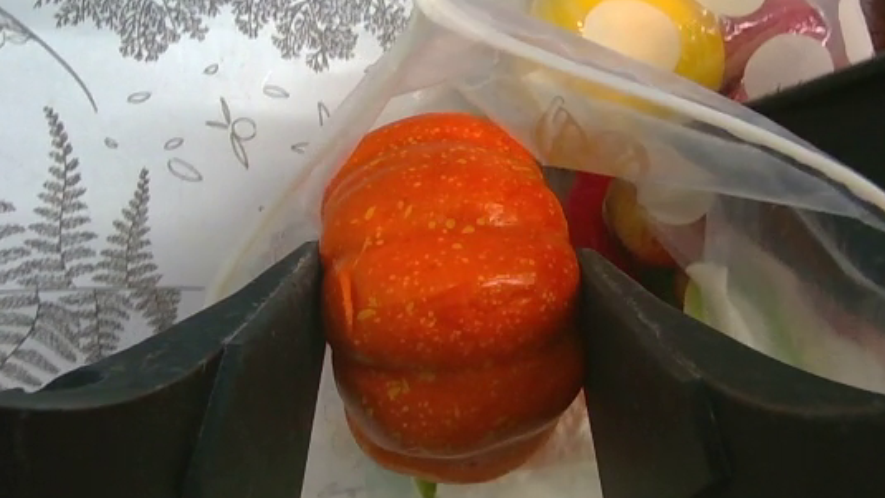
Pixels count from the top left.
Before I do anything, I need to know how wide the orange pumpkin @ 454,273 is.
(A) 2.8 cm
(B) 8.5 cm
(C) 14.9 cm
(D) 4.9 cm
D
Please tell me how long the orange pumpkin @ 454,273 is.
(A) 7.9 cm
(B) 2.6 cm
(C) 4.6 cm
(D) 13.7 cm
A
